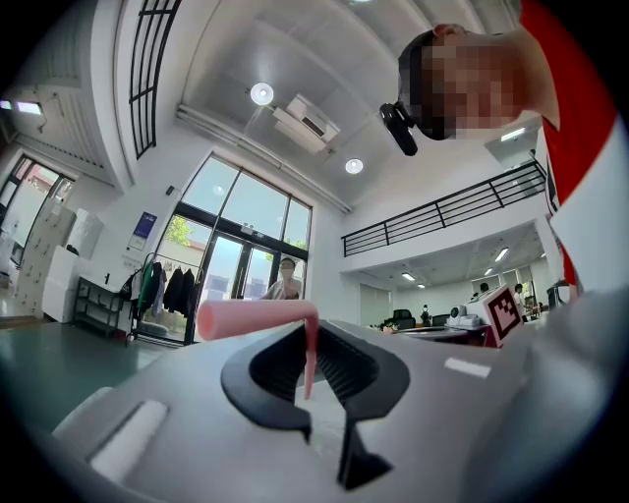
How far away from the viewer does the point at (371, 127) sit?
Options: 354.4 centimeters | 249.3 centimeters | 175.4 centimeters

354.4 centimeters

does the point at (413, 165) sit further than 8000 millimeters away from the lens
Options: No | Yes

No

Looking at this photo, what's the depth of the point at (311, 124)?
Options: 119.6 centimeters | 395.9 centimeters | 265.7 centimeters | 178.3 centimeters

265.7 centimeters

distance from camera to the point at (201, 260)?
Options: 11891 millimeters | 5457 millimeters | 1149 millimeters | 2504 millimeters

2504 millimeters

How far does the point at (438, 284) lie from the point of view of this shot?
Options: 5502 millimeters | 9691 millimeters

5502 millimeters

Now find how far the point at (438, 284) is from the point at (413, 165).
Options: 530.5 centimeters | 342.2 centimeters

530.5 centimeters

